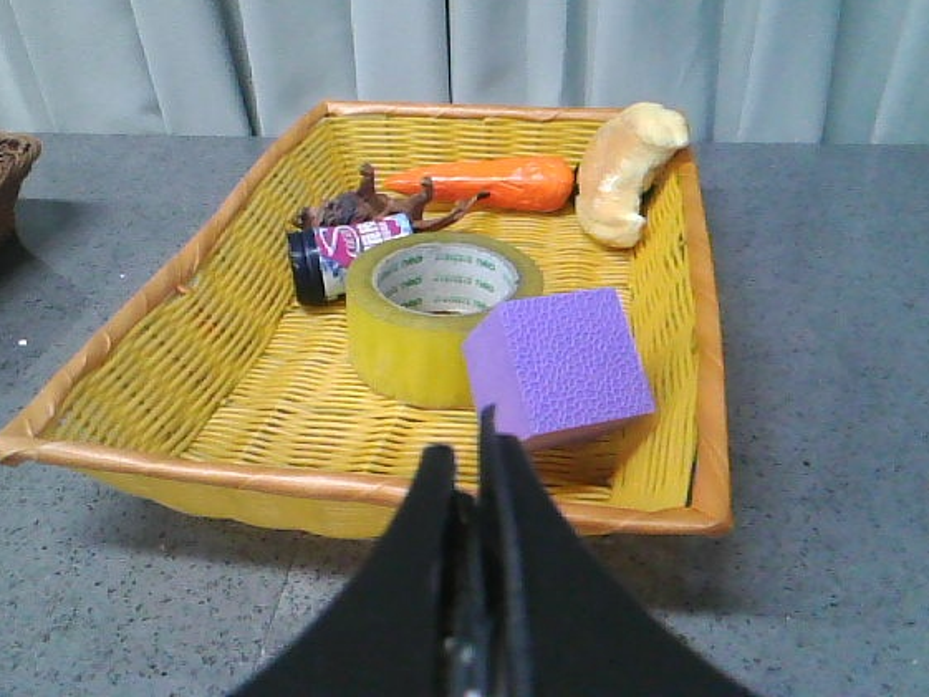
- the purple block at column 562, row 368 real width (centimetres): 8.2
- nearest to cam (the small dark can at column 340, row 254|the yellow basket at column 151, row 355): yellow basket
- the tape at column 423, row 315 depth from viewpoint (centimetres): 41.9
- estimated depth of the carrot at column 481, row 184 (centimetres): 60.5
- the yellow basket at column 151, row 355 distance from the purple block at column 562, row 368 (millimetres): 209
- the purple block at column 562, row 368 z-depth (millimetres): 354
